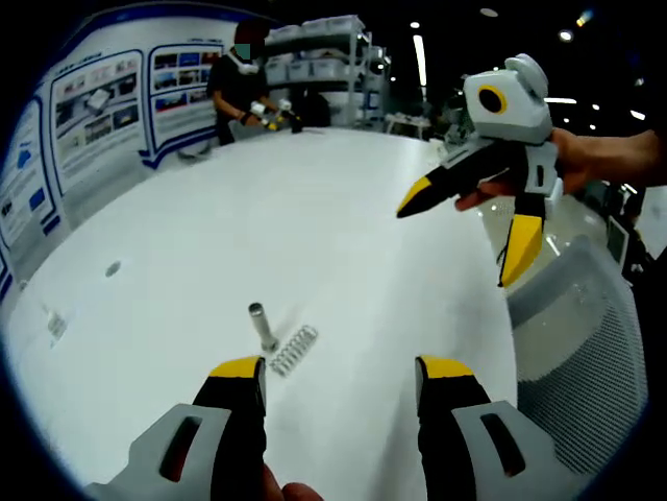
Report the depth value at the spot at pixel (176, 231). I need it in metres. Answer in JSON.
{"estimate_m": 0.332}

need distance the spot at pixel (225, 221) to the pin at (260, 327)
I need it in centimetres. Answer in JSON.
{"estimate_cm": 26.7}

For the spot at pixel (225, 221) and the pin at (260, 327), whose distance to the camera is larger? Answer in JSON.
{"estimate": "spot at pixel (225, 221)"}

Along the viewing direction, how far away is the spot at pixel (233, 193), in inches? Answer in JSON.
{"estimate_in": 17.9}

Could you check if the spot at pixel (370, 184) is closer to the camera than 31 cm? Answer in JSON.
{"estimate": false}

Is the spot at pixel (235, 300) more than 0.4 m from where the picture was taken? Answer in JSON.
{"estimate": false}

